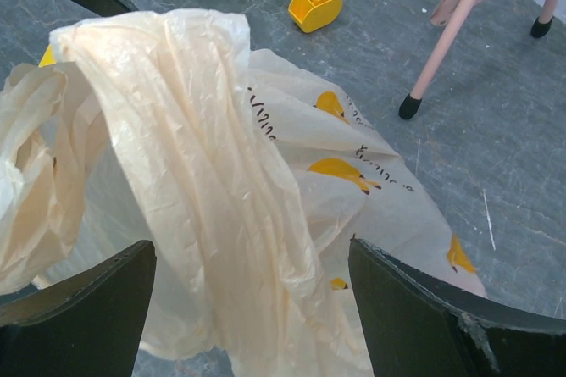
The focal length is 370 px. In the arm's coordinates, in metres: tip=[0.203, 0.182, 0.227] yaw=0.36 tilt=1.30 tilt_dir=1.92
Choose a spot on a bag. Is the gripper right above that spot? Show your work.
Bag: at (240, 175)
Where the gripper would land: (252, 246)
Error right in the picture ≈ -0.005 m
Error up in the picture ≈ 0.016 m
Picture right, in the arm's axes = (cos(yaw), sin(yaw)) = (cos(0.36), sin(0.36)) = (0.936, 0.352)
Picture up, in the arm's axes = (-sin(yaw), cos(yaw)) = (-0.352, 0.936)
Move = error right * picture right + error up * picture up = -0.005 * (0.936, 0.352) + 0.016 * (-0.352, 0.936) = (-0.010, 0.013) m
Goal = tip + move = (0.203, 0.182) + (-0.010, 0.013) = (0.193, 0.195) m
Length of the move = sqrt((-0.010)^2 + 0.013^2) = 0.016 m
Lined up (within 0.02 m)? 0.016 < 0.02, so yes
